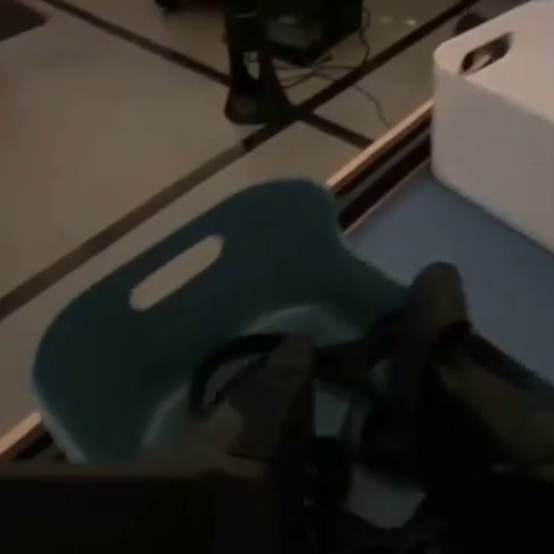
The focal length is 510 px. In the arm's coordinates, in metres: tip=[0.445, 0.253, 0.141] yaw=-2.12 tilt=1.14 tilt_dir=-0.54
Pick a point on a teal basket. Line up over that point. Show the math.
Teal basket: pixel (287, 280)
Where the gripper would land: (351, 543)
Offset right in the image ≈ -0.029 m
Offset up in the image ≈ 0.120 m
Image right, in the arm's axes = (cos(yaw), sin(yaw)) = (cos(-2.12), sin(-2.12)) = (-0.522, -0.853)
Image up, in the arm's axes = (-sin(yaw), cos(yaw)) = (0.853, -0.522)
Move = offset right × image right + offset up × image up = -0.029 × (-0.522, -0.853) + 0.120 × (0.853, -0.522) = (0.117, -0.038) m
New position = tip + move = (0.445, 0.253) + (0.117, -0.038) = (0.562, 0.215) m
Length of the move = √(0.117² + (-0.038)²) = 0.123 m
Lined up before the move (within 0.02 m)? 0.123 ≥ 0.02, so no
